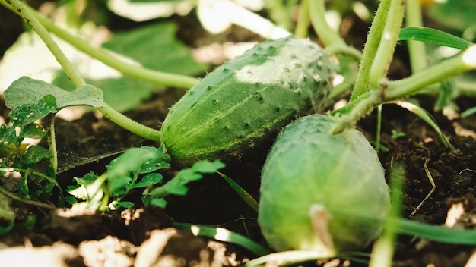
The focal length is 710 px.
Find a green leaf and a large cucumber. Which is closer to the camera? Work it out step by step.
Green leaf: at (156, 48), depth ≈ 56.7 cm
Large cucumber: at (248, 100), depth ≈ 37.0 cm
Compare the depths: 37.0 < 56.7
Closer: large cucumber
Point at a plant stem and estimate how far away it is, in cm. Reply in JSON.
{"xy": [129, 124], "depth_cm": 39.0}
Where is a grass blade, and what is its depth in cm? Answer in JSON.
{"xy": [223, 237], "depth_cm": 32.8}
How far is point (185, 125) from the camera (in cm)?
36.8
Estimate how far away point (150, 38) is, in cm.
58.1
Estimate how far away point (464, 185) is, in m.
0.360
